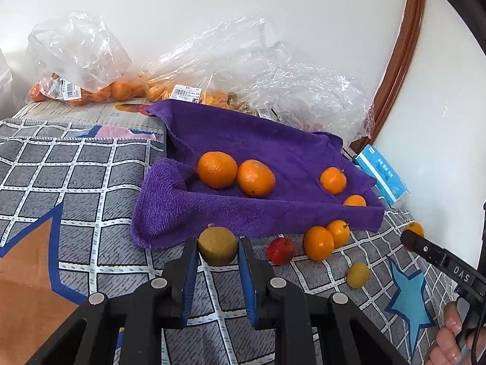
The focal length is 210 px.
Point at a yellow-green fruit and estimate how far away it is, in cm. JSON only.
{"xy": [217, 245], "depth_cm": 11.0}
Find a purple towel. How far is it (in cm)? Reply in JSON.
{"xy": [254, 139], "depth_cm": 33.7}
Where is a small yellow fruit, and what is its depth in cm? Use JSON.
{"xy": [358, 274], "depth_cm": 16.0}
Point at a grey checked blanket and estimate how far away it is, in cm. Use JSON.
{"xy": [52, 176], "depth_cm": 15.7}
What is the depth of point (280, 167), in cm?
29.0
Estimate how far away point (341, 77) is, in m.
0.275
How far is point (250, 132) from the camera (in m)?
0.335
